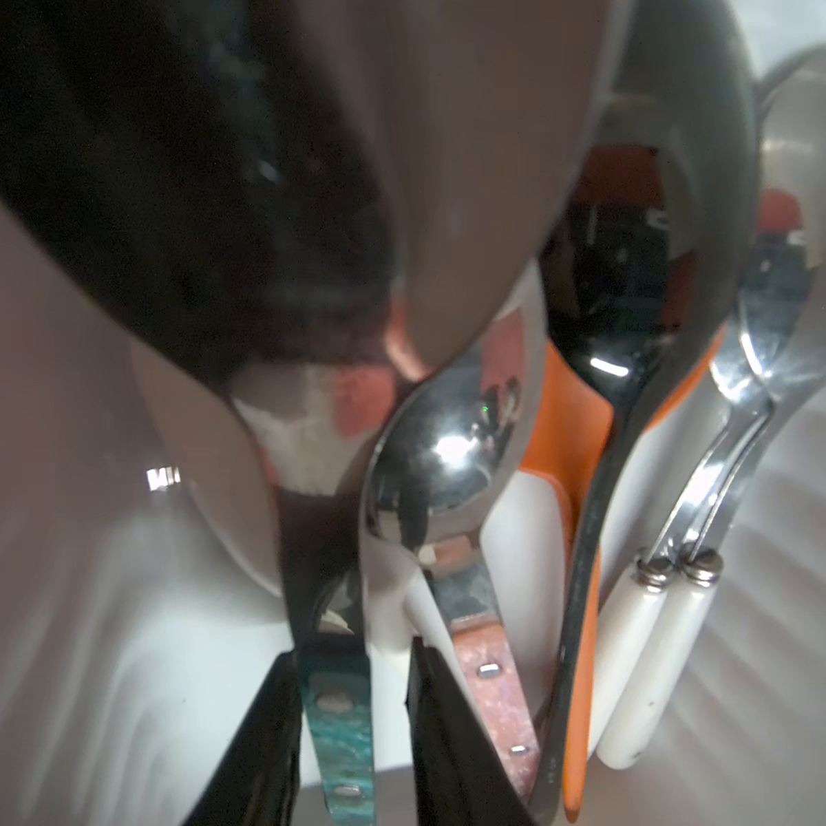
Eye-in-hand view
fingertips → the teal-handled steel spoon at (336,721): 0.4in.
